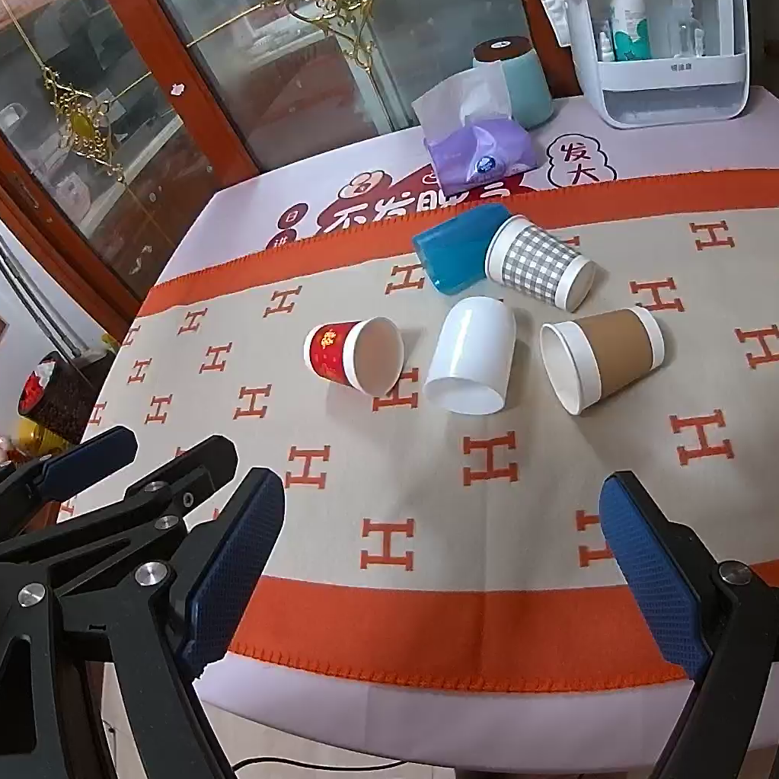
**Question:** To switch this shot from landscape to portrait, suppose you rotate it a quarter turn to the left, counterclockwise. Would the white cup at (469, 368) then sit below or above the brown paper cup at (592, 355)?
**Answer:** below

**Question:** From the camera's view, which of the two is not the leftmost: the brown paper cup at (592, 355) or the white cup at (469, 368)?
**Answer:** the brown paper cup

